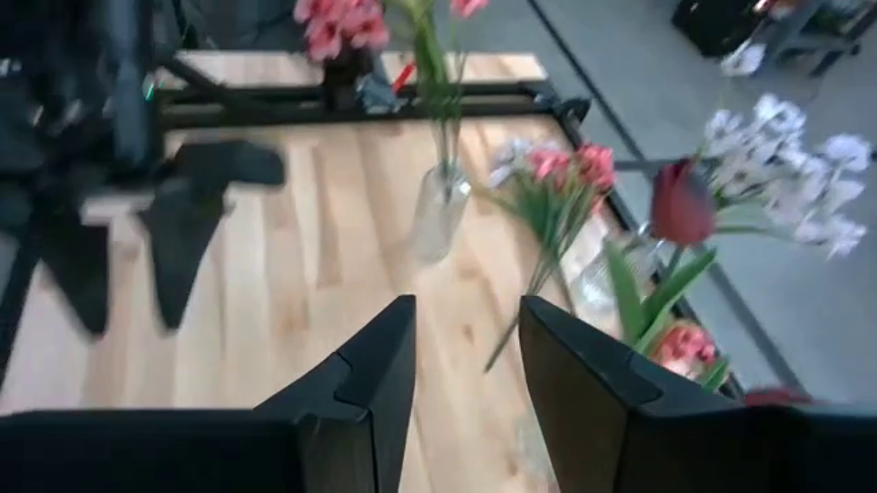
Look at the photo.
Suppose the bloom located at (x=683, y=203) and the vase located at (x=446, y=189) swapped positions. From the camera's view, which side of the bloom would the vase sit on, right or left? Right
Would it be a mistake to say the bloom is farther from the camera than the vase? Yes
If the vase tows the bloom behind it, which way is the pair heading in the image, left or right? Left
